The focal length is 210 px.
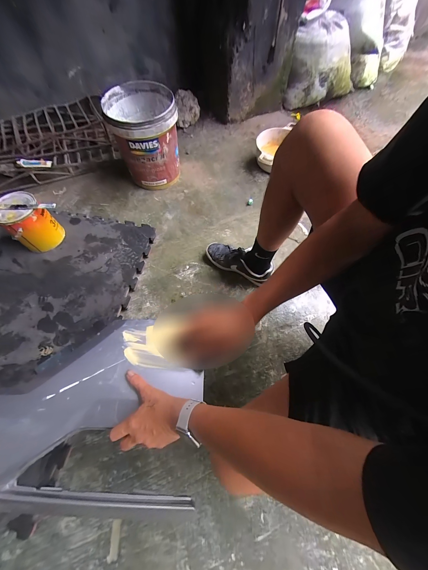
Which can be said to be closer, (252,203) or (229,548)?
(229,548)

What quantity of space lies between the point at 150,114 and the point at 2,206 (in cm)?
77.9

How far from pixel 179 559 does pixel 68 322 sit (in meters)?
0.73

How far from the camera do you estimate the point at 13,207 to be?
2.493 feet

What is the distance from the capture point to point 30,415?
39.2 cm

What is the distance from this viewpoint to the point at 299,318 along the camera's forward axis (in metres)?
0.78

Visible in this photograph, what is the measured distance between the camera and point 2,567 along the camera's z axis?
479 millimetres

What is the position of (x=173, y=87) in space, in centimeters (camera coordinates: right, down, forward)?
(-28.4, -136.3, 148.3)

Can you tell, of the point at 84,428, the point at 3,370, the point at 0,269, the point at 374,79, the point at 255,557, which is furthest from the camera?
the point at 374,79

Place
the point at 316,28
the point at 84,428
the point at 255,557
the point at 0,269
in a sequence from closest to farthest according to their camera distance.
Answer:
the point at 84,428 < the point at 255,557 < the point at 0,269 < the point at 316,28

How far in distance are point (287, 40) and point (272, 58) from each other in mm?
99

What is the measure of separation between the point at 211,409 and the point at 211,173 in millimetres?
1138

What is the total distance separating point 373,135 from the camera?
4.392 feet

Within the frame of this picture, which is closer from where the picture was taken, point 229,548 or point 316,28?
point 229,548

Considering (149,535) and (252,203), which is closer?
(149,535)

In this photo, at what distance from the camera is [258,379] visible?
2.217 ft

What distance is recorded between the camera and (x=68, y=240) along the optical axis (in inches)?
35.94

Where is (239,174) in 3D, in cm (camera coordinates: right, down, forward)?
(13.6, -58.7, 114.1)

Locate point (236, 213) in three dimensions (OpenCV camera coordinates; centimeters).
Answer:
(10.7, -33.6, 101.1)

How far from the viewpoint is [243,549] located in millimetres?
495

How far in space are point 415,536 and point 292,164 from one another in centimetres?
50.7

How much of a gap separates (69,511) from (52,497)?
0.135ft

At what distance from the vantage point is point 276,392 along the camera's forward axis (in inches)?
18.63
